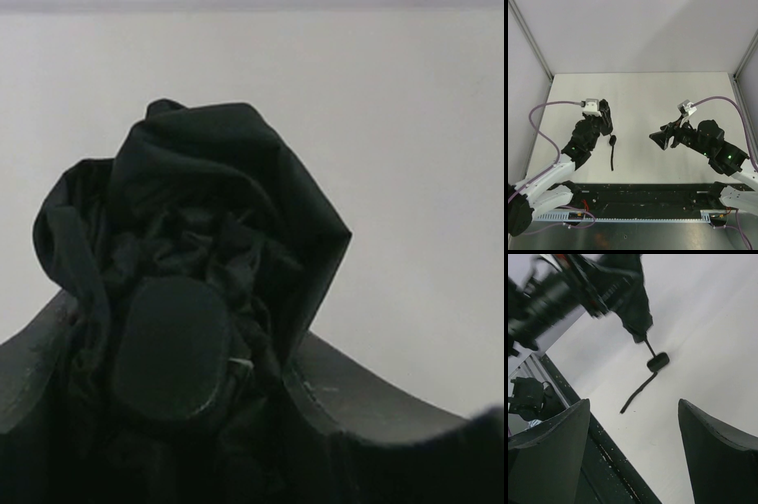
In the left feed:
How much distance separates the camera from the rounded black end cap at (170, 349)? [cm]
8.8 centimeters.
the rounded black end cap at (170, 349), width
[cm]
1.5 centimeters.
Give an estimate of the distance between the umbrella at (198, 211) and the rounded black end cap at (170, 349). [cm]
2.5 centimeters.
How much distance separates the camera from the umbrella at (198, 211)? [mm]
104 millimeters.
